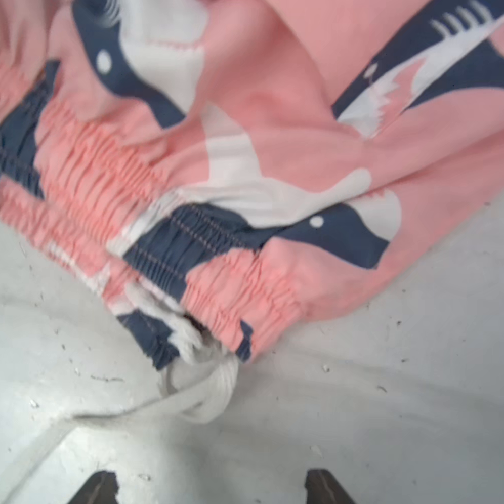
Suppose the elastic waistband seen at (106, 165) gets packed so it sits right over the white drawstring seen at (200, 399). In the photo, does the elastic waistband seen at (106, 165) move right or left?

right

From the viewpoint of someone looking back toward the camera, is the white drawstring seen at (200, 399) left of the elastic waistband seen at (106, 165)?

yes

